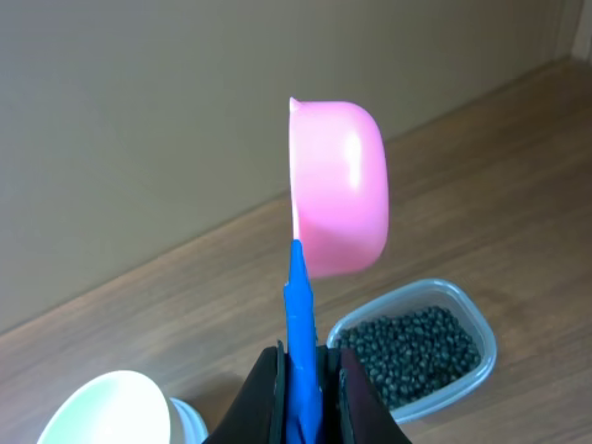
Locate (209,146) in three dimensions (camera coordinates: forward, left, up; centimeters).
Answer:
(58.3, 12.5, 11.0)

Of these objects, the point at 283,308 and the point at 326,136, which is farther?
the point at 283,308

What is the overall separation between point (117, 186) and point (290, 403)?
574mm

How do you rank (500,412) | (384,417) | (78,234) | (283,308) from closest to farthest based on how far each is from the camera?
(384,417)
(500,412)
(283,308)
(78,234)

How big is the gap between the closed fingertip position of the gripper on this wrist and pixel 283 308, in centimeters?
46.7

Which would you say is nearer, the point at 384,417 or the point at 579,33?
the point at 384,417

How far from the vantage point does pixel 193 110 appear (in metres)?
0.54

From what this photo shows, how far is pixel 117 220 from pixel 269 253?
0.24 metres

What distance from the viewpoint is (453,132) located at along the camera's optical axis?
64.0cm

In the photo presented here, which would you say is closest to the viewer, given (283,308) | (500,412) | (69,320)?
(500,412)

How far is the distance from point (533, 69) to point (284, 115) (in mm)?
442

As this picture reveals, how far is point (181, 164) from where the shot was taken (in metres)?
0.59

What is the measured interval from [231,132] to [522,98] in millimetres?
471

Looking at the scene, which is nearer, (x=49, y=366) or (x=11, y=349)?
(x=49, y=366)

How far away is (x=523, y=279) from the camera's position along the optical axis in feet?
1.52

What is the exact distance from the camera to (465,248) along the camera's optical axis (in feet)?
1.68

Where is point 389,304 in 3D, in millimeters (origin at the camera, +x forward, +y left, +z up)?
(429, -101, -89)

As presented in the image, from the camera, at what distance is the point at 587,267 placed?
446 mm

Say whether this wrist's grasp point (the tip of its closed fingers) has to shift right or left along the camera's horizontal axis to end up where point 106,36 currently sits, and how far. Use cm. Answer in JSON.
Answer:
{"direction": "left", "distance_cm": 21.2}

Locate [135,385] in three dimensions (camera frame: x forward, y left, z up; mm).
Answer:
(448, 178, -181)

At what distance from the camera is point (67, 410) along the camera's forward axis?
17.78 inches

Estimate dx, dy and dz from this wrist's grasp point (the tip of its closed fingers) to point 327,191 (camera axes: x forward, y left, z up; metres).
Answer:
(0.036, -0.007, 0.045)

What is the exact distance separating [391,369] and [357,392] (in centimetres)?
36.1

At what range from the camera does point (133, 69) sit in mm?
480

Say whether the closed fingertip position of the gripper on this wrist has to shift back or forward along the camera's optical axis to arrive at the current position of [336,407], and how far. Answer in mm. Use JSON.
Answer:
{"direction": "back", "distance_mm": 18}

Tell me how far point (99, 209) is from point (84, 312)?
19.6 centimetres

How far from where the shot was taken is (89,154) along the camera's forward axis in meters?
0.54
